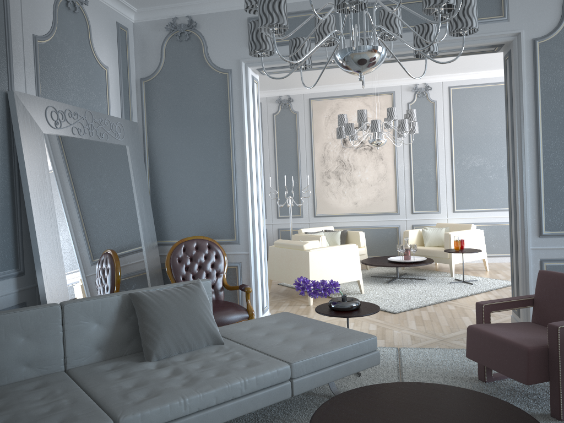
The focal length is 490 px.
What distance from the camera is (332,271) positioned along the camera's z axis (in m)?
5.10

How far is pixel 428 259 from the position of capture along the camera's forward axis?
6.05 m

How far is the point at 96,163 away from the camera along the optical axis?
3442mm

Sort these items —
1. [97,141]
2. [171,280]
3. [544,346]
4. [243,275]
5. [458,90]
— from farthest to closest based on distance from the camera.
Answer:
[458,90]
[243,275]
[171,280]
[97,141]
[544,346]

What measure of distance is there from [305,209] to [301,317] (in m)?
4.63

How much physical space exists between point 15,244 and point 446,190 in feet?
19.4

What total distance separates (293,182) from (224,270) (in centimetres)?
384

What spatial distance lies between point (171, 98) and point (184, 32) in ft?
1.84

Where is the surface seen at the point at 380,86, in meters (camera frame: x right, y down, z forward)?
(1.48, -1.75, 7.31)

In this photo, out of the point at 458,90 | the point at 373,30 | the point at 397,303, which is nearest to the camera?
the point at 373,30

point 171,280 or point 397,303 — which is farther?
point 397,303

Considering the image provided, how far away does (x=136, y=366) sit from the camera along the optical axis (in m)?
2.26

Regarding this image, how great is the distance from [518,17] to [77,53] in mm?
3165

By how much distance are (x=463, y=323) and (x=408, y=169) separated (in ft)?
11.7

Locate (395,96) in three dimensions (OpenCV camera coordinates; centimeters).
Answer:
(170, -159, 728)

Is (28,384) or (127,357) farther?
(127,357)

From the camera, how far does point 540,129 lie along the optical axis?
3533 mm

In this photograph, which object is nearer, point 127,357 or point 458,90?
point 127,357

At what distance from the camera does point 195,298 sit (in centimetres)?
256

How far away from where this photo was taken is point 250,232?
4035 mm

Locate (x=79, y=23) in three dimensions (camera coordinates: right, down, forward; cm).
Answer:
(-143, -126, 344)

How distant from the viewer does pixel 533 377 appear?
2333 mm

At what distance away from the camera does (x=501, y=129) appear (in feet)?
22.9
